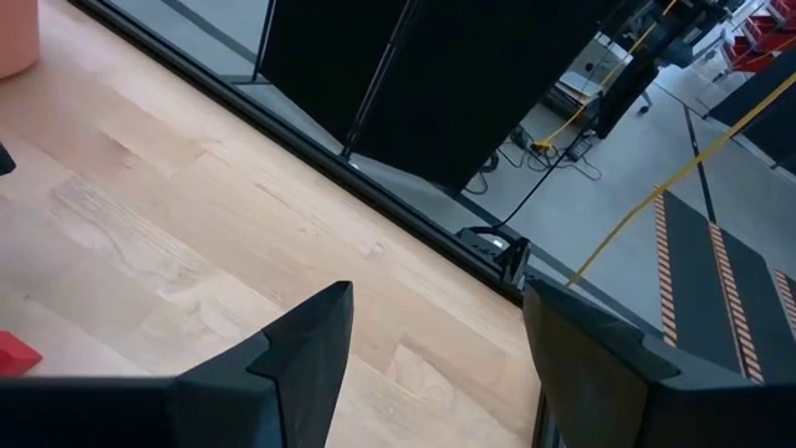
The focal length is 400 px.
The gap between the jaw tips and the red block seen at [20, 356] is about 285 mm.
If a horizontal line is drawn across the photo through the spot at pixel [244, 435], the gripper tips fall above it.
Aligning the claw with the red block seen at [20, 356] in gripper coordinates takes 244 mm to the left and 105 mm down.
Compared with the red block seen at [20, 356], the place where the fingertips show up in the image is higher.
